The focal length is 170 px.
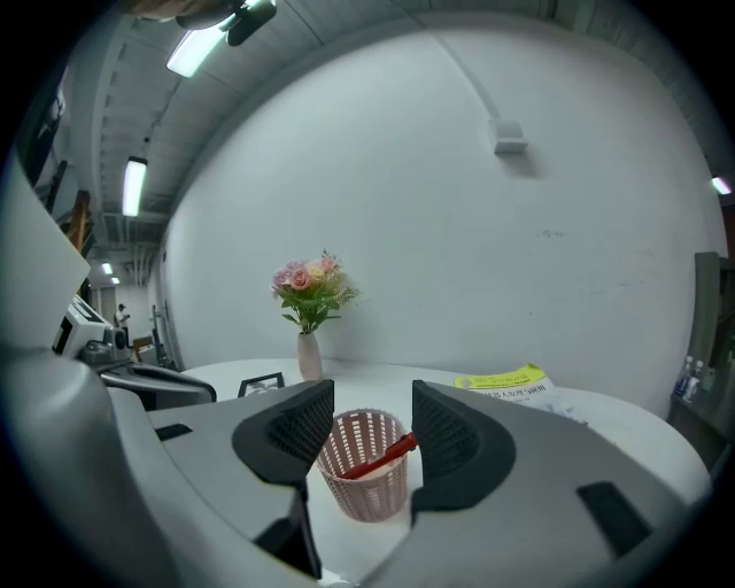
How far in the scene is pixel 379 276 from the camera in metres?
0.473

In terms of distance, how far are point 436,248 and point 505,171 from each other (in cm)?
29.0

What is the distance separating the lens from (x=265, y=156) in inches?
24.38

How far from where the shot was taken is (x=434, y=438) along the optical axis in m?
0.077

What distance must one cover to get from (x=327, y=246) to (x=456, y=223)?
1.225 feet

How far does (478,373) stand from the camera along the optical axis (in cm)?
39.3

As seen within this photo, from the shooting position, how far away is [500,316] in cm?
37.0

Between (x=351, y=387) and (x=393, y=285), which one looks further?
(x=393, y=285)

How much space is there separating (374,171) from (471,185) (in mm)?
273

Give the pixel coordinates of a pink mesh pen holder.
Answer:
[365, 463]

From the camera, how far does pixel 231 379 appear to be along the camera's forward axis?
1.378 feet

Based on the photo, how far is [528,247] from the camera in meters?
0.331

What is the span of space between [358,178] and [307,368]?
0.560 meters

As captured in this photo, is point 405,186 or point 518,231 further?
point 405,186

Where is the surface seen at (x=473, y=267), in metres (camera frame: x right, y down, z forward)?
(0.253, -0.067, 0.386)

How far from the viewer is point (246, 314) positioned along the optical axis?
2.316ft

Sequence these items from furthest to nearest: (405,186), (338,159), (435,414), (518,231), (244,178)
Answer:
1. (244,178)
2. (338,159)
3. (405,186)
4. (518,231)
5. (435,414)

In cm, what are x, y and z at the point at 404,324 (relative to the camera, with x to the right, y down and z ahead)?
(9.3, 8.1, 45.8)
